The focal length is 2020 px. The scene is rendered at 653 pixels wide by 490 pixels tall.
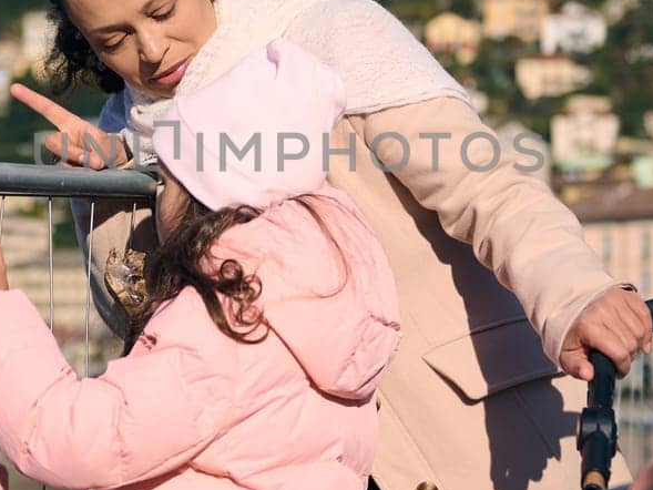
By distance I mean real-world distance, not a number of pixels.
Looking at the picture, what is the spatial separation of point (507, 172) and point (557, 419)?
0.29 meters

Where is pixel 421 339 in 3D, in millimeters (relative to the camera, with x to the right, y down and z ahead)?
(99, 99, 2115)

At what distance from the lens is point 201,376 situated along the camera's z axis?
5.73ft

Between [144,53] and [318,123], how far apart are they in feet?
1.02

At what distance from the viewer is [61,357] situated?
5.89ft

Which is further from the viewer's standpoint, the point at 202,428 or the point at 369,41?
the point at 369,41

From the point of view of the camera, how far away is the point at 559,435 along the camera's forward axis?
2.16 metres

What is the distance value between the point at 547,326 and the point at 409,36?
1.19ft

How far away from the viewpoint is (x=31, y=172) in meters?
2.15

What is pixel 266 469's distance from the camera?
1806 millimetres

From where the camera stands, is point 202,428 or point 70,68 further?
point 70,68

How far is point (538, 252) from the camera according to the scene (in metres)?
1.98

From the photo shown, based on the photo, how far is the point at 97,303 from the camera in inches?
91.2

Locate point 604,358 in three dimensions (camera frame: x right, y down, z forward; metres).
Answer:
(0.26, 0.11, 1.89)

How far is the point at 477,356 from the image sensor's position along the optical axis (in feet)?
6.98

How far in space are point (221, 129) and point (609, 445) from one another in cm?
45

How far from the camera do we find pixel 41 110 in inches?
89.9

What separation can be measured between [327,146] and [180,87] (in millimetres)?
308

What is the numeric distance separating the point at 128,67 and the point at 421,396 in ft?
1.57

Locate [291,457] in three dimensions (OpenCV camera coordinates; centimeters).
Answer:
(-3, 19, 182)

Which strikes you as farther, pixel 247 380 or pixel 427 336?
pixel 427 336
